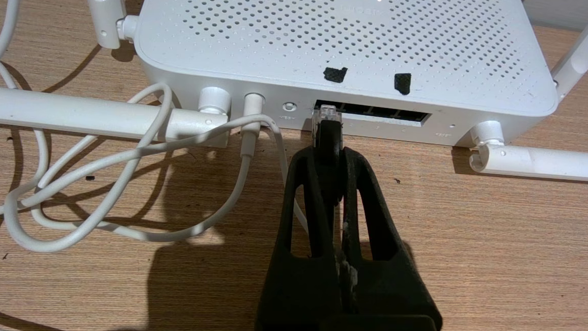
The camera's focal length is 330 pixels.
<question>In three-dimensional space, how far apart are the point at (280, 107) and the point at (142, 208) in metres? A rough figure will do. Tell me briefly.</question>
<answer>Roughly 0.07 meters.</answer>
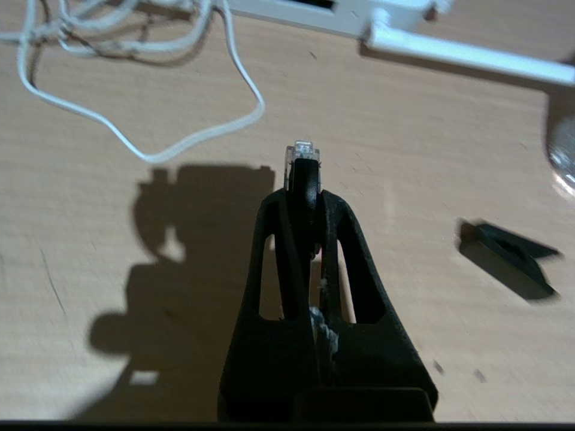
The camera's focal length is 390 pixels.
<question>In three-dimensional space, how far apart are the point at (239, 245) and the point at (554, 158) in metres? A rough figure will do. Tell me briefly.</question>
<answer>Roughly 0.23 meters.</answer>
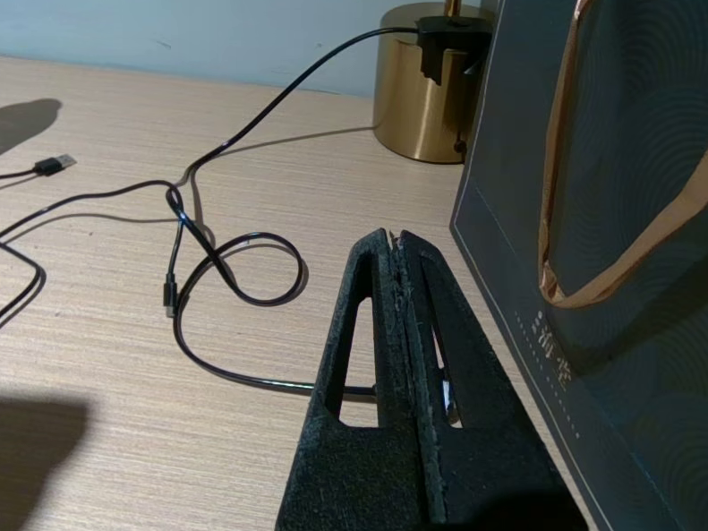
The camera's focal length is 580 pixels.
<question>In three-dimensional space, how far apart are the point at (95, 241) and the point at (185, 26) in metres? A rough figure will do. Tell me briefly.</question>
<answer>Roughly 0.28 meters.</answer>
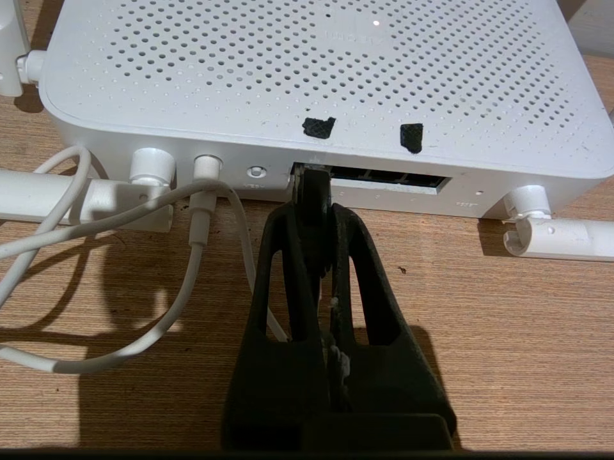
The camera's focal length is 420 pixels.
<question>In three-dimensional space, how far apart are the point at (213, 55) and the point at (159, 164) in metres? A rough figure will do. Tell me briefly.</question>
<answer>Roughly 0.04 meters.</answer>
